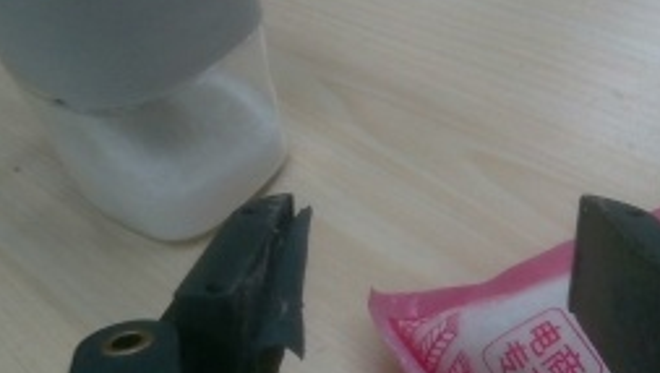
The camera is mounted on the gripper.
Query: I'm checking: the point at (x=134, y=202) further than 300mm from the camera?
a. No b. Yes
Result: a.
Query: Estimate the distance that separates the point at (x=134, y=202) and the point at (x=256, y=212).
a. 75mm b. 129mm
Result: b.
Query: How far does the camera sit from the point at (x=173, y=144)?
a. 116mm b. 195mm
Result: b.
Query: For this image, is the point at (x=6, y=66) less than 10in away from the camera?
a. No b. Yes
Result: b.
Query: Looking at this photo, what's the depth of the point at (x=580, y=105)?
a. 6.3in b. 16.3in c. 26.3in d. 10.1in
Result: d.
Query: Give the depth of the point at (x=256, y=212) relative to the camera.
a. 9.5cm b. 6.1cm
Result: a.
